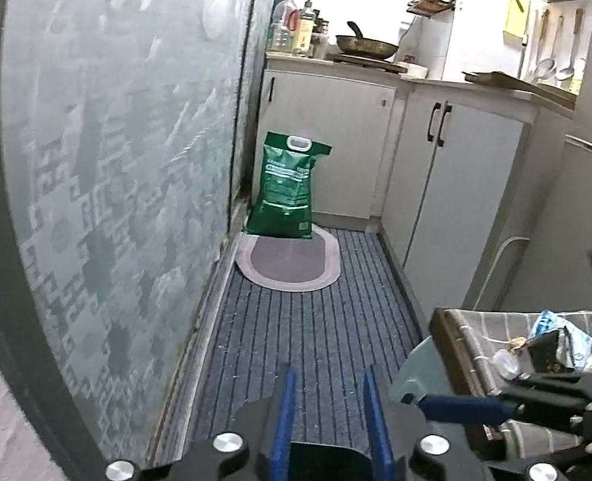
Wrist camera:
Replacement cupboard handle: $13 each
Based on this photo, what's the distance between point x=444, y=200 and the checked cloth near x=487, y=331? A rough figure will do.
70 cm.

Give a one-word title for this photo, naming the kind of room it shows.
Kitchen

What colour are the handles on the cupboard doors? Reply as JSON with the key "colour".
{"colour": "black"}

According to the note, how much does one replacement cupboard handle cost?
$13

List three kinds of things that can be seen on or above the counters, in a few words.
Frying pan, bottles, hanging utensils

